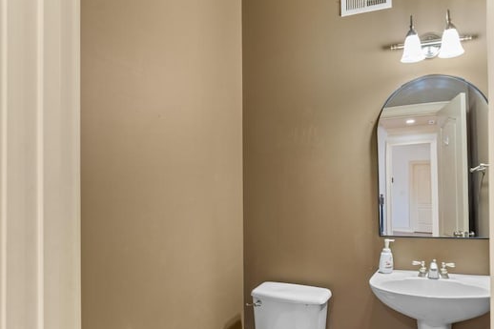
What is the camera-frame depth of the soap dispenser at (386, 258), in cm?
177.8
